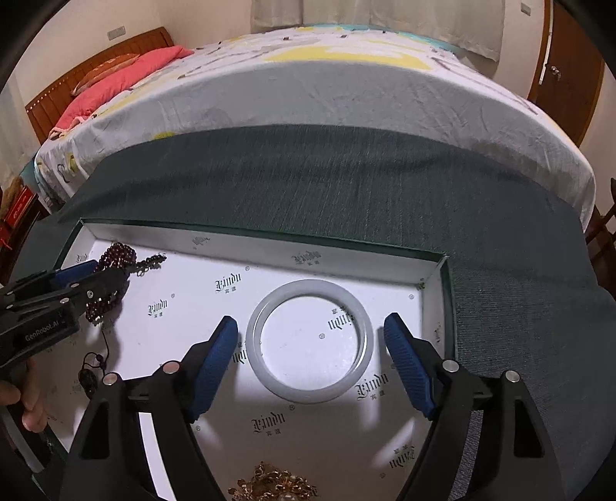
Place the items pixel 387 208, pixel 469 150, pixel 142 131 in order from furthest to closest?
pixel 142 131 > pixel 469 150 > pixel 387 208

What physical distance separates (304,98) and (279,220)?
192 millimetres

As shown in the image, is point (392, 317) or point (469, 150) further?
point (469, 150)

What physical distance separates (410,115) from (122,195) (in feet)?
1.29

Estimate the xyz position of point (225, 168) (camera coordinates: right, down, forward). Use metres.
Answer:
(-0.094, -0.099, 0.236)

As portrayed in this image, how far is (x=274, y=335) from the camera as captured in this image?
0.420 feet

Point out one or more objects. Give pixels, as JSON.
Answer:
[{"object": "white bangle", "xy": [310, 341]}]

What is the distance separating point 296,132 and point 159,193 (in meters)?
0.18

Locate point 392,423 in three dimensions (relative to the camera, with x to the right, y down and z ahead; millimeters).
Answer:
(43, 87, 97)

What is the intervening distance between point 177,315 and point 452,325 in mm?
161

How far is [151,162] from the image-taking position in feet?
0.90

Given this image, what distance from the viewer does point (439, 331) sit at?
0.10 m

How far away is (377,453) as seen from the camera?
0.09m

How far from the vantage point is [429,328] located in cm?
11.4

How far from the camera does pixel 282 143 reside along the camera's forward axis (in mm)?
251

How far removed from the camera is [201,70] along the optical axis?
348 mm

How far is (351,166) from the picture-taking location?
222mm

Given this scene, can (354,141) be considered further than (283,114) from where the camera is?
No
